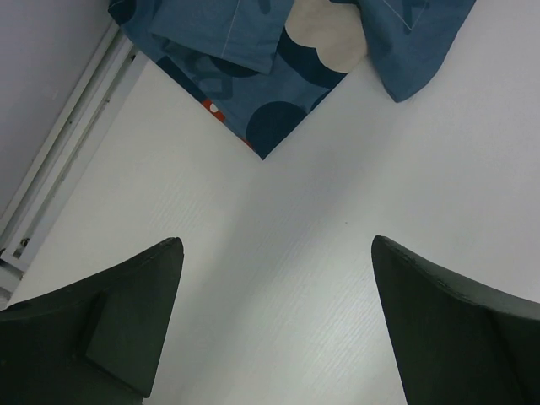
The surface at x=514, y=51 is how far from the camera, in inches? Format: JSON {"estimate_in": 13.2}
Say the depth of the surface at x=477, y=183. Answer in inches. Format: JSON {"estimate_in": 13.7}
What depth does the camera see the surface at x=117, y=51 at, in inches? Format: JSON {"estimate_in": 13.7}
